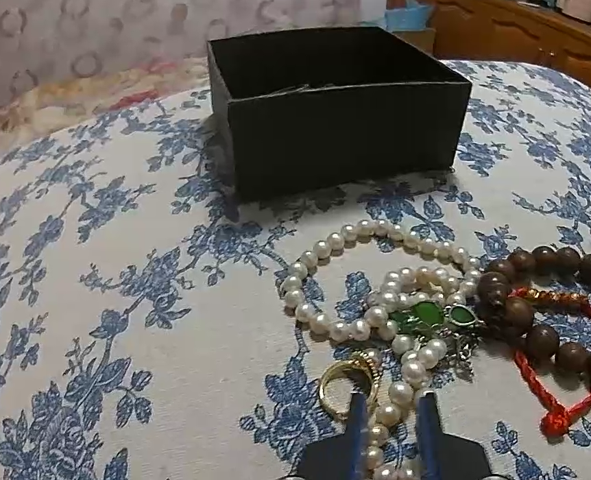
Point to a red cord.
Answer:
[566,383]

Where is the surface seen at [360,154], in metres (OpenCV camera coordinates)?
(0.033, -0.045, 0.216)

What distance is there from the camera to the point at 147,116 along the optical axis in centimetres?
31.3

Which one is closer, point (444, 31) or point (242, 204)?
point (242, 204)

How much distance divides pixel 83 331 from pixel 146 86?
3.927ft

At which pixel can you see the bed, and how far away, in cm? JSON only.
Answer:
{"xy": [51, 260], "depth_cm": 19.6}

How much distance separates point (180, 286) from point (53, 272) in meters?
0.077

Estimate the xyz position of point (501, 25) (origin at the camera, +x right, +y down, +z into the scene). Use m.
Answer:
(0.767, -0.914, 1.415)

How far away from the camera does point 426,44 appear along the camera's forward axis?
1.784 metres

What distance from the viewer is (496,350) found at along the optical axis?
0.144 metres

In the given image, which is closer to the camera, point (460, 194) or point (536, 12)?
point (460, 194)

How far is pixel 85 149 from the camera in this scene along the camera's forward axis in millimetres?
283

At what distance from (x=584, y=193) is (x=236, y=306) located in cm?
22.1

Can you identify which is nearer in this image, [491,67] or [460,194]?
[460,194]

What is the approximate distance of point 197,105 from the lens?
32.0 centimetres

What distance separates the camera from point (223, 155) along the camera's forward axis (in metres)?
0.258

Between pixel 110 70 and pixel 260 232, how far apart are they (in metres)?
2.047

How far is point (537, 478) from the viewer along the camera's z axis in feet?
0.340

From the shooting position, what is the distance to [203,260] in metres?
0.188
